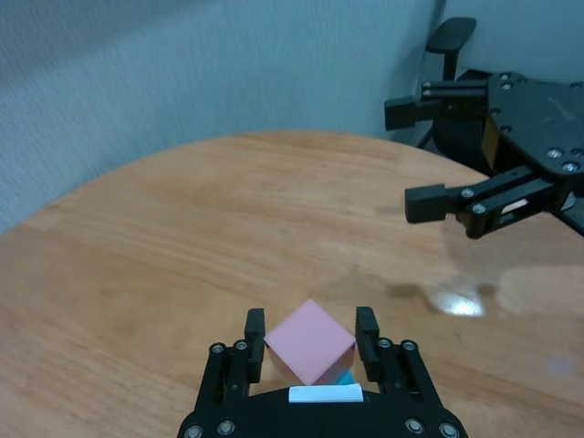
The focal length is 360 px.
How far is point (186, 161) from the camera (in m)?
0.412
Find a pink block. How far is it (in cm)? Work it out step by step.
Position in the image: (308, 341)
Edge pixels: (284, 321), (340, 377)
Span in the image = sqrt((340 - 284)**2 + (377 - 321)**2) = 79 px
Real span ~ 3.6 cm
Distance from the camera = focal length * real span / span in the image = 360 * 3.6 / 79 = 16.4 cm
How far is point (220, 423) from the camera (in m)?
0.104
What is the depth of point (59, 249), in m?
0.339
